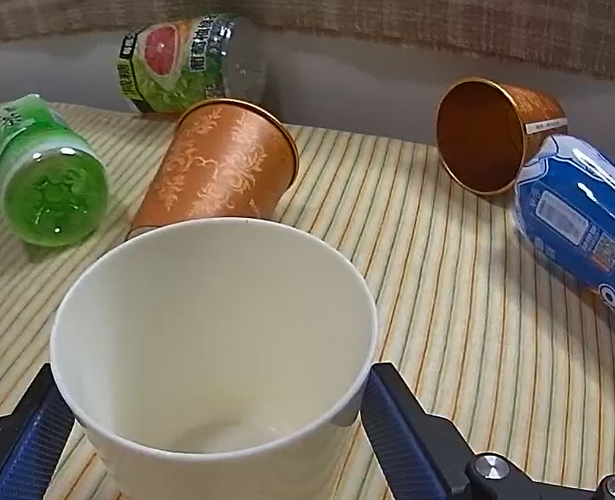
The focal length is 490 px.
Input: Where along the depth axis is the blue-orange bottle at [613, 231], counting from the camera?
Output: 19.7 cm
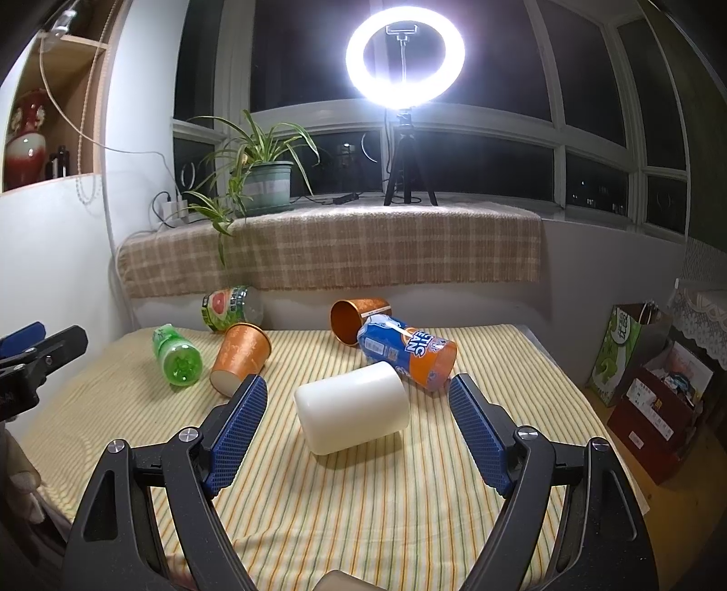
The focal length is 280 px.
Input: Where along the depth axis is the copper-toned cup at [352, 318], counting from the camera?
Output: 43.6 cm
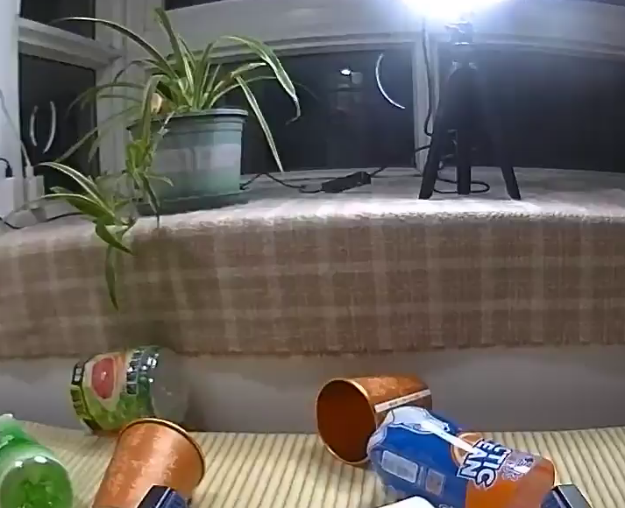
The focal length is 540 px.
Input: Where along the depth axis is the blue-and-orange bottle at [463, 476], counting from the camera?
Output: 29.6 cm
